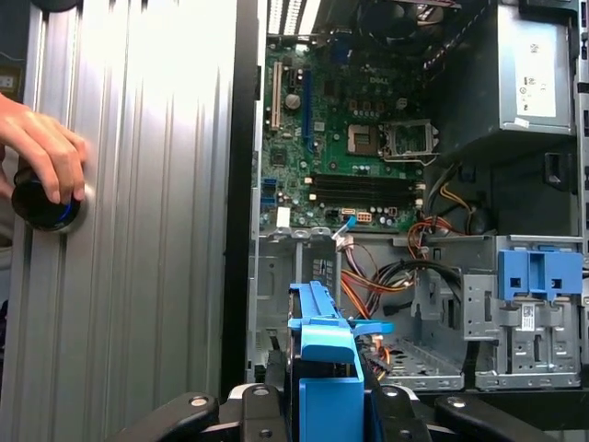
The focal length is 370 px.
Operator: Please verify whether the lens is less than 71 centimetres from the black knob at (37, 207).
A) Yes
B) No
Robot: A
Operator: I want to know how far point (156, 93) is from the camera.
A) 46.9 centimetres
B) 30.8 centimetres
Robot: A
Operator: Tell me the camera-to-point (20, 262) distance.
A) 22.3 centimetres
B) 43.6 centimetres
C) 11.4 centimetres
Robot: B
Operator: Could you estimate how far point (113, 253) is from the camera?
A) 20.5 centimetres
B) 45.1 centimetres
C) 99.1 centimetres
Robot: B
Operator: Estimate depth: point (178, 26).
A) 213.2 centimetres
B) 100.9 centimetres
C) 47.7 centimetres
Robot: C
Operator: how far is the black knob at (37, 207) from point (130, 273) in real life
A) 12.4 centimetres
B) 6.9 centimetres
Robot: A
